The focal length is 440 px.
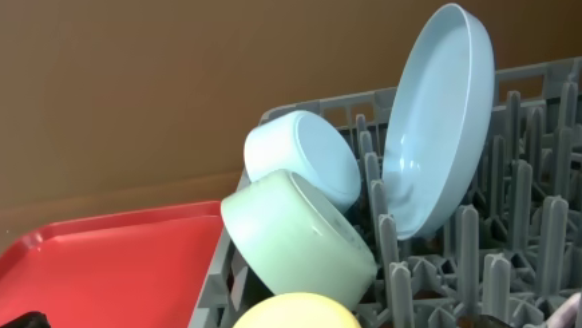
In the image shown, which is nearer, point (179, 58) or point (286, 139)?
point (286, 139)

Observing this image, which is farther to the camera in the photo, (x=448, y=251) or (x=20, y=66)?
(x=20, y=66)

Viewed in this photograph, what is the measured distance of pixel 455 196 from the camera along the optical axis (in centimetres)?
28.6

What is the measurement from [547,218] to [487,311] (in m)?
0.08

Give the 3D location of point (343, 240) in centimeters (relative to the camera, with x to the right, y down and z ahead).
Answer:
(3.0, 4.5, 25.9)

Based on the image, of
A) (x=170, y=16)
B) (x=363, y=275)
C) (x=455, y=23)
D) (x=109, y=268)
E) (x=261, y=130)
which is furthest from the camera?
(x=170, y=16)

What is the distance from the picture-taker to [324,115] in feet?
1.77

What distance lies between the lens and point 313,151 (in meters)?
0.37

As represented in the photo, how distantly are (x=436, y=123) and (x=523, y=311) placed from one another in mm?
169

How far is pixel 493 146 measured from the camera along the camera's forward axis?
44.3 centimetres

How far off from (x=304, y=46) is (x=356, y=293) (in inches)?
15.28

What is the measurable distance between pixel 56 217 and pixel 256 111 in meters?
0.33

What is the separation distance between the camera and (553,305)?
30.5 centimetres

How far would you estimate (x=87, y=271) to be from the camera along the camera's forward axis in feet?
1.51

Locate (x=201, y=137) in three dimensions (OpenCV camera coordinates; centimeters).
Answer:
(-13.1, -3.9, 62.5)

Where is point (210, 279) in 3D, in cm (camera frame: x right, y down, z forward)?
(-4.8, 6.9, 25.6)

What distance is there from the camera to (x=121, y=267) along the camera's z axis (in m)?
0.46

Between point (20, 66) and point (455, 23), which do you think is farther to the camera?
point (20, 66)

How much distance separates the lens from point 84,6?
0.55 metres

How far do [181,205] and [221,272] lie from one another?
28.7cm

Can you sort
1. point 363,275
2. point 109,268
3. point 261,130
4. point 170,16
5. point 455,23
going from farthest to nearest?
point 170,16, point 109,268, point 261,130, point 455,23, point 363,275

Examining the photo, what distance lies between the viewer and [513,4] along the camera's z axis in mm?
559
